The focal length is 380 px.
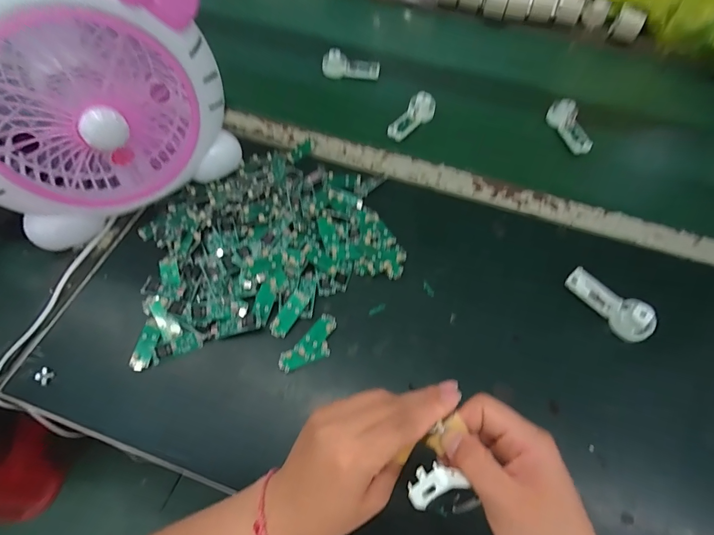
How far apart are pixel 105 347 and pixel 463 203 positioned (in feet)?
1.45

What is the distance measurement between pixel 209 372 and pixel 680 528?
446 millimetres

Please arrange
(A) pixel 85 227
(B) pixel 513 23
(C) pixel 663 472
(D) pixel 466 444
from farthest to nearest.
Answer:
(B) pixel 513 23
(A) pixel 85 227
(C) pixel 663 472
(D) pixel 466 444

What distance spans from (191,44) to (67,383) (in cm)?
35.4

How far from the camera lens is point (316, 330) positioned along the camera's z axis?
40.0 centimetres

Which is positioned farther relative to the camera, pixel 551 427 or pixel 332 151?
pixel 332 151

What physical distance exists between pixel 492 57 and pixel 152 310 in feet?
2.46

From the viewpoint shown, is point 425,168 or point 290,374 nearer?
point 290,374

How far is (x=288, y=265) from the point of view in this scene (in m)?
0.42

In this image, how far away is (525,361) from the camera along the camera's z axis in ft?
1.29

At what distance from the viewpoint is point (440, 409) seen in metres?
0.23

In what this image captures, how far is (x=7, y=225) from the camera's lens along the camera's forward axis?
44.4cm

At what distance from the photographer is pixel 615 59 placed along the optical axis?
0.70 meters

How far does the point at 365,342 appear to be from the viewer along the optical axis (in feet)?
1.32

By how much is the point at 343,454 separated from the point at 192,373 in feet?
0.77

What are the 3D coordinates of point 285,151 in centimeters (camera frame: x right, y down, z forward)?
(-9.9, -16.1, 52.5)

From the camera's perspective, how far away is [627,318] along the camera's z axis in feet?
1.32

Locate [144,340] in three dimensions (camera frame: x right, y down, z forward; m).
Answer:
(-0.219, 0.076, 0.391)

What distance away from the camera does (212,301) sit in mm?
403

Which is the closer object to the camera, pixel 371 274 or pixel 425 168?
pixel 371 274

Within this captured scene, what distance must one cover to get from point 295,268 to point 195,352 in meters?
0.13

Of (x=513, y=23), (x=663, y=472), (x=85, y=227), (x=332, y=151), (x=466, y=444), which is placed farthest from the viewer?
(x=513, y=23)

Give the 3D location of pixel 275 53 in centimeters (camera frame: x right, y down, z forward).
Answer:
(-22.3, -58.5, 103.6)
